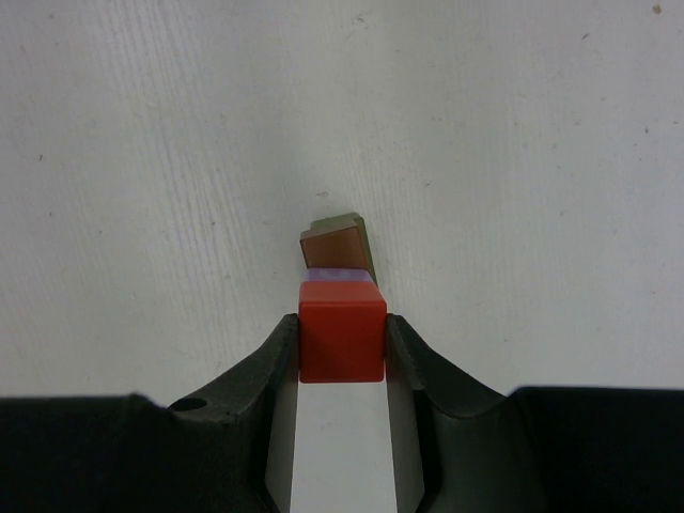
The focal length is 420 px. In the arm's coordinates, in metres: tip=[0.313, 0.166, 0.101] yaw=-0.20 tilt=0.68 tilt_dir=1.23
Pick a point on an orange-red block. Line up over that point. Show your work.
Orange-red block: at (341, 340)
Where the gripper would land: (346, 313)
Offset right in the image ≈ -0.002 m
Offset up in the image ≈ -0.005 m
Image right, in the arm's axes = (cos(yaw), sin(yaw)) = (cos(-0.20), sin(-0.20)) = (0.980, -0.199)
Image up, in the arm's axes = (-sin(yaw), cos(yaw)) = (0.199, 0.980)
Move = offset right × image right + offset up × image up = -0.002 × (0.980, -0.199) + (-0.005) × (0.199, 0.980) = (-0.003, -0.005) m
Goal = tip + move = (0.313, 0.166) + (-0.003, -0.005) = (0.310, 0.161) m
Length of the move = √((-0.003)² + (-0.005)²) = 0.006 m
Lined up before the move (within 0.02 m)? 0.006 < 0.02, so yes
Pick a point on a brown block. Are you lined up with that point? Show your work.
Brown block: at (336, 246)
Where the gripper would land: (346, 313)
Offset right in the image ≈ 0.001 m
Offset up in the image ≈ 0.015 m
Image right, in the arm's axes = (cos(yaw), sin(yaw)) = (cos(-0.20), sin(-0.20)) = (0.980, -0.199)
Image up, in the arm's axes = (-sin(yaw), cos(yaw)) = (0.199, 0.980)
Move = offset right × image right + offset up × image up = 0.001 × (0.980, -0.199) + 0.015 × (0.199, 0.980) = (0.004, 0.015) m
Goal = tip + move = (0.313, 0.166) + (0.004, 0.015) = (0.317, 0.181) m
Length of the move = √(0.004² + 0.015²) = 0.016 m
Lined up (within 0.02 m)? 0.016 < 0.02, so yes
